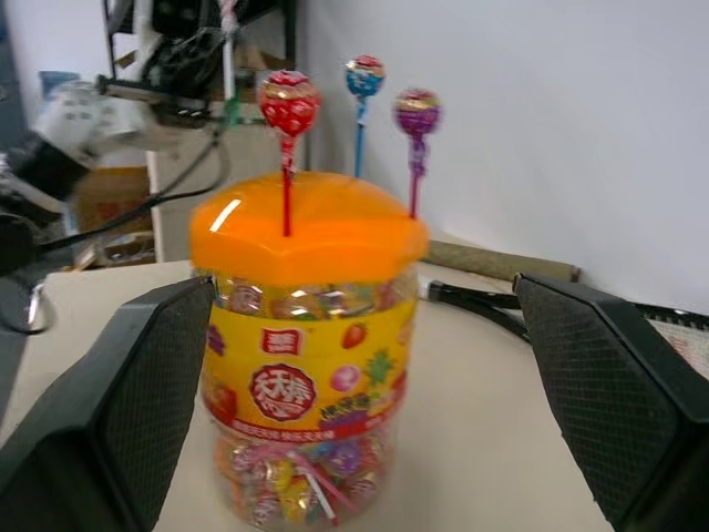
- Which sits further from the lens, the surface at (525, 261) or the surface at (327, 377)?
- The surface at (525, 261)
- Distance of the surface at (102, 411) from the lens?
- 56 mm
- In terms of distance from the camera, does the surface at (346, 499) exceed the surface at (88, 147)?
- No
